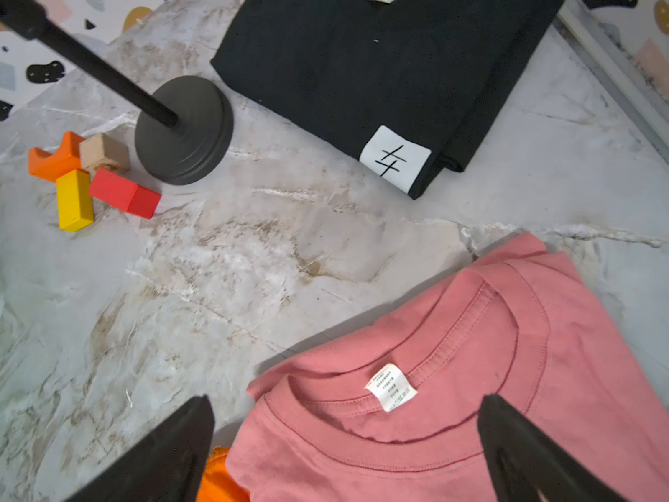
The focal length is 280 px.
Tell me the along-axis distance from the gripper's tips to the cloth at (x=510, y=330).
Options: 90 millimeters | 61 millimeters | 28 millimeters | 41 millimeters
90 millimeters
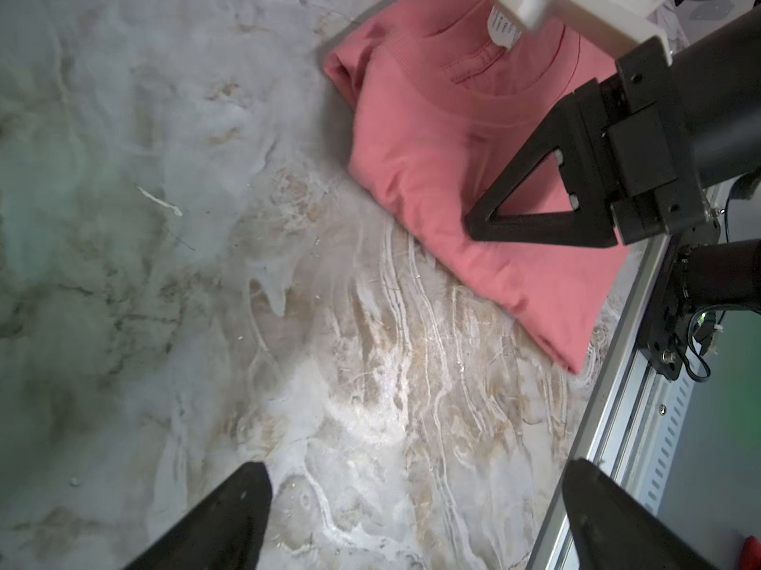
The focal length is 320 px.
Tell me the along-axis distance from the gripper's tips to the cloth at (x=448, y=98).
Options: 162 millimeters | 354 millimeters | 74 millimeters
162 millimeters
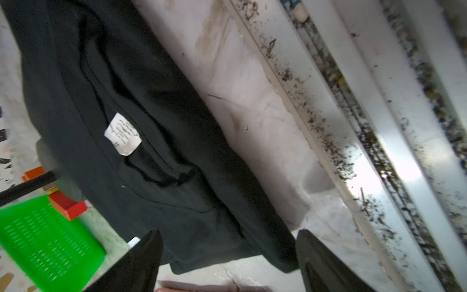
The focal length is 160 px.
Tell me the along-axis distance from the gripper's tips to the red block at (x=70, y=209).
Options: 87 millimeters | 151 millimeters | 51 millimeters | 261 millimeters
151 millimeters
